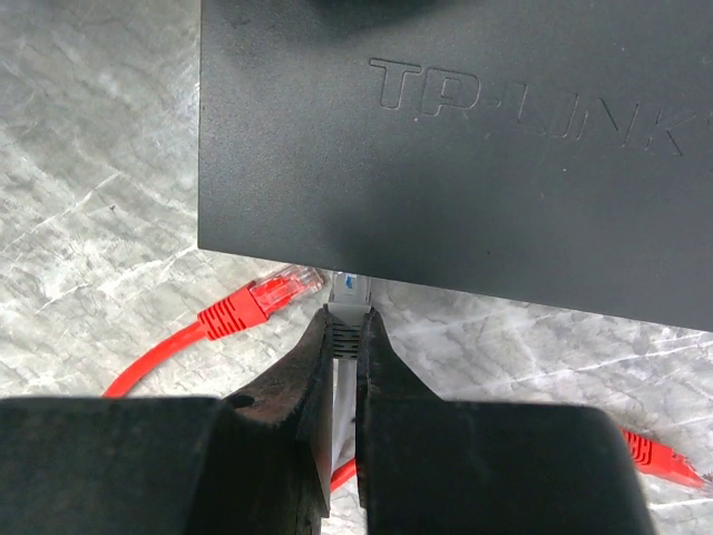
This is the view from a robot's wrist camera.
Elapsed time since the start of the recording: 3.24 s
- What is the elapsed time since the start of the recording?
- 3.24 s
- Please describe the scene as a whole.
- A black device with an embossed TP-Link logo occupies the upper part of the view and rests over a grey, marble-patterned surface. Below it, the dark jaws of a gripper are closed around a grey network plug at the edge of the device. Red network cable plugs lie on the surface to the left and to the lower right.
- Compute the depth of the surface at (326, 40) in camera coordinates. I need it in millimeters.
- About 106mm from the camera.
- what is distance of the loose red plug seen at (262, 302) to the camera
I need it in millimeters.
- Roughly 147mm from the viewpoint.
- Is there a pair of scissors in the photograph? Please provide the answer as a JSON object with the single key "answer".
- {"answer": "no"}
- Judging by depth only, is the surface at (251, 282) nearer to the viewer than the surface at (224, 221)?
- no
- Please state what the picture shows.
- The picture shows a dark gripper holding a grey network cable plug at the edge of a black TP-Link device, with red network cables lying nearby on a grey marbled surface.
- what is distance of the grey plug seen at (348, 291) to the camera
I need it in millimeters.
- Roughly 140mm.
